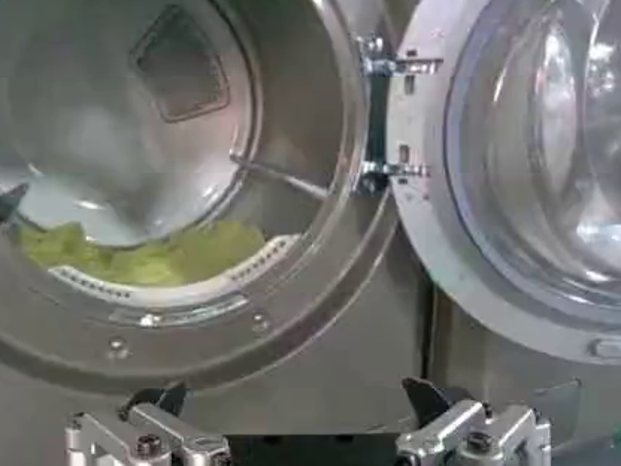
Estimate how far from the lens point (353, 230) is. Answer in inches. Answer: approximately 2 in
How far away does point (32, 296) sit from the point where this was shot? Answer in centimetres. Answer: approximately 4 cm
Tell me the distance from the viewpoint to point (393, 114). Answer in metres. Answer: approximately 0.05 m
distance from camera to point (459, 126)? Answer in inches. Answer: approximately 2 in
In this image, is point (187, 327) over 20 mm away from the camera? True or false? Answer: true
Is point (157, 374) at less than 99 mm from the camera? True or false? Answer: true
